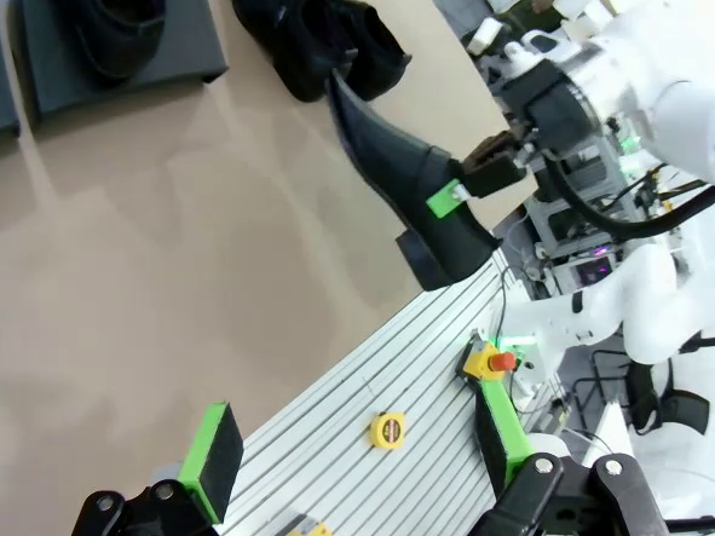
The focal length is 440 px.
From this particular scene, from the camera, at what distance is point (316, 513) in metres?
0.586

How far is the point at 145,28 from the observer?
28.2cm

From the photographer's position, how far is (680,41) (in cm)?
30.2

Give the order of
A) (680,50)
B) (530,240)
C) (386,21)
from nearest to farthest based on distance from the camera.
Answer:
(680,50), (386,21), (530,240)

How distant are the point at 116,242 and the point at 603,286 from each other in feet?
2.708

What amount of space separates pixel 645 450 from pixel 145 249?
11.858 feet

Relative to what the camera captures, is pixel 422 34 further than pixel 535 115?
Yes

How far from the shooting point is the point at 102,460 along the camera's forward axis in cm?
32.5

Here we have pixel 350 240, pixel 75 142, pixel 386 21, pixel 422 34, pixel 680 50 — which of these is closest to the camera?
pixel 680 50

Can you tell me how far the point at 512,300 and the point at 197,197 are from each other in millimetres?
773

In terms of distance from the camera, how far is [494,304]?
96.0 cm

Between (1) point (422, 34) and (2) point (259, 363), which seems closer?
(2) point (259, 363)

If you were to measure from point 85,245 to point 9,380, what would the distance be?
5.88 inches

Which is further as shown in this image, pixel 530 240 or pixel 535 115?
pixel 530 240

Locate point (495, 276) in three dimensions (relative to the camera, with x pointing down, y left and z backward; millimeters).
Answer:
(19, -322, -992)

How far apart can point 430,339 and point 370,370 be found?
15.8cm

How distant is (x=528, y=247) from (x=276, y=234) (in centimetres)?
246.8

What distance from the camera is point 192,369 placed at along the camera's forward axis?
405mm

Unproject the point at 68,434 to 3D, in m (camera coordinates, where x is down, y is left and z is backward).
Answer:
(0.148, 0.258, -0.312)

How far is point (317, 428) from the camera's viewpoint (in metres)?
0.628

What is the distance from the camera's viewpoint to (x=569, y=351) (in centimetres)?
267.0

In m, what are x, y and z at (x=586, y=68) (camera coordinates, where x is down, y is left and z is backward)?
(-0.184, -0.210, -0.336)

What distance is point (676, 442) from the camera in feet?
8.219
